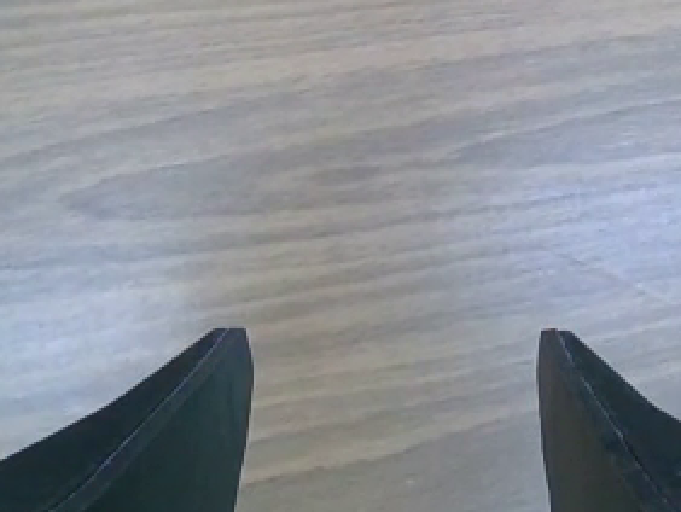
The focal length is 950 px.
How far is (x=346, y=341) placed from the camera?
11.10 inches

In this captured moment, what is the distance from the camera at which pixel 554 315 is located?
286mm

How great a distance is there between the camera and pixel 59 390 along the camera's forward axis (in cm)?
27.7

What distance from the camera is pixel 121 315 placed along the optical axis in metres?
0.278

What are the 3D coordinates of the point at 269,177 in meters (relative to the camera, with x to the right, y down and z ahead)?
(-0.020, -0.023, 0.281)

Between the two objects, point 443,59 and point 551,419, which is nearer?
point 551,419

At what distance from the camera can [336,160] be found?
0.926 ft

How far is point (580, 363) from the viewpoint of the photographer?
0.123 metres

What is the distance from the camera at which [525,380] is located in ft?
0.936

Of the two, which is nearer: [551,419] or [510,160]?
[551,419]

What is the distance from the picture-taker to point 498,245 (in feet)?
0.935

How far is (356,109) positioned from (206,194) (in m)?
0.051

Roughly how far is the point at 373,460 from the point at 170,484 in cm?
18.2

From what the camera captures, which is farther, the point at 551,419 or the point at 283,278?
the point at 283,278

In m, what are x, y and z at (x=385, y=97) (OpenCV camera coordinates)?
(0.014, -0.047, 0.283)

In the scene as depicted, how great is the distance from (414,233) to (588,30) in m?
0.084

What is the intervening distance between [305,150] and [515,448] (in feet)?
0.359

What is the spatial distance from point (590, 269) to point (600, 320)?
1.6cm

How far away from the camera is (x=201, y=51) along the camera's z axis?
0.280 m

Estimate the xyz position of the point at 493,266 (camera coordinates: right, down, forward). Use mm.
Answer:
(47, 3, 285)
